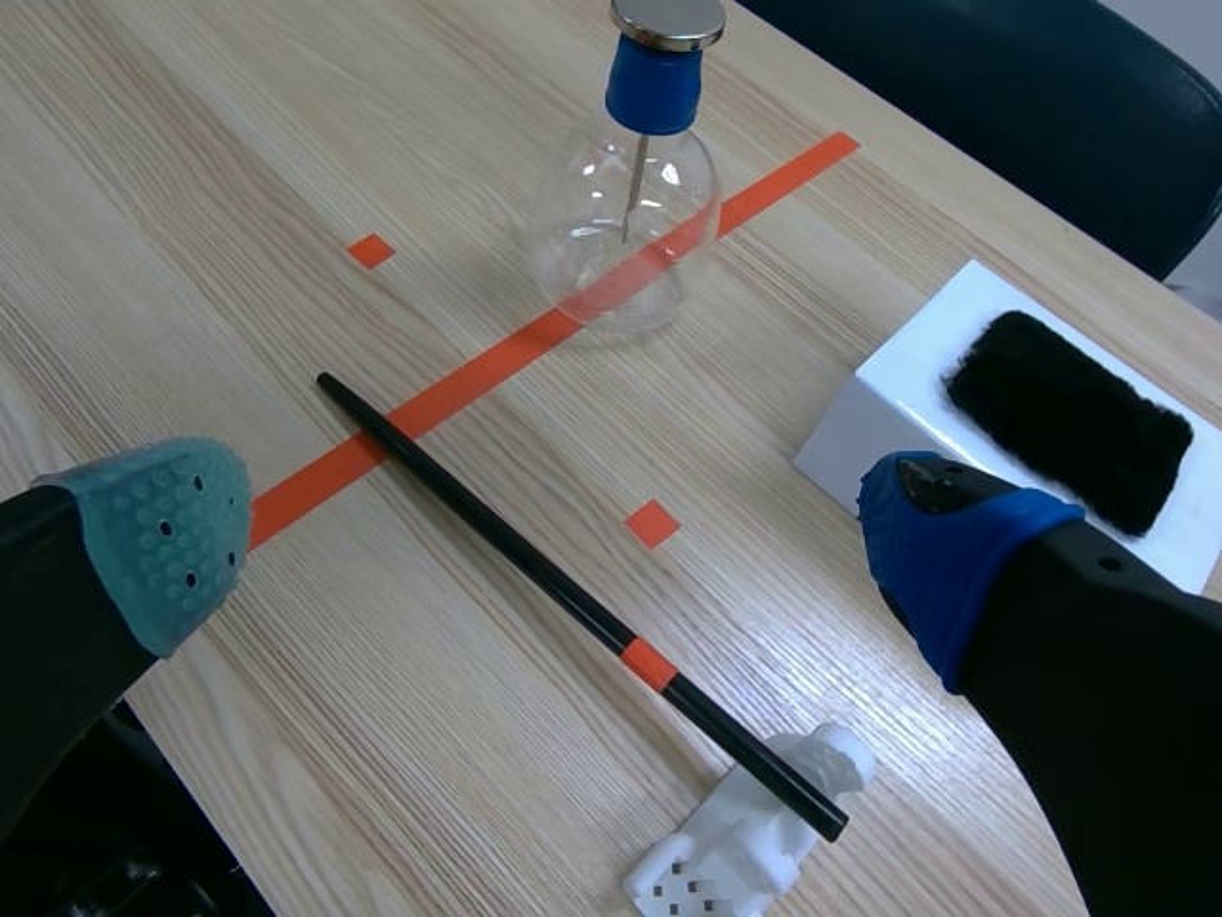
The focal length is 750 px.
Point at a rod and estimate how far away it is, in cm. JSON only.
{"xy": [816, 810], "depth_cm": 26.2}
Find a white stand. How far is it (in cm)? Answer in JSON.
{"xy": [736, 854], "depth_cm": 25.4}
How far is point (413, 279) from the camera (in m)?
0.404
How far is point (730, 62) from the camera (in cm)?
55.3
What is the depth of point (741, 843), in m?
0.256
